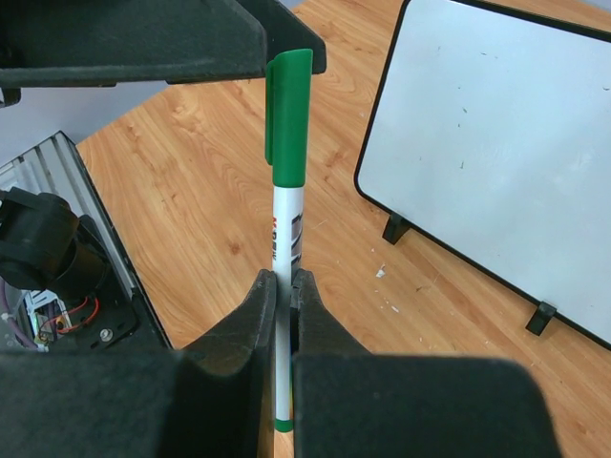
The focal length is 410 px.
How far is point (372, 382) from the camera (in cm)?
3.3
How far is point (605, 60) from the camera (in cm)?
27.6
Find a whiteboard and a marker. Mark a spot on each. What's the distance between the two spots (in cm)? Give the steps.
Whiteboard: pixel (537, 155), depth ≈ 32.2 cm
Marker: pixel (287, 78), depth ≈ 12.2 cm
Gap across the image ≈ 18.9 cm
Depth gap = 32.2 − 12.2 = 20.0 cm
Total distance = √(gap across the image² + depth gap²) = √(18.9² + 20.0²) = 27.5 cm
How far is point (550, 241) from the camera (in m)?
0.34
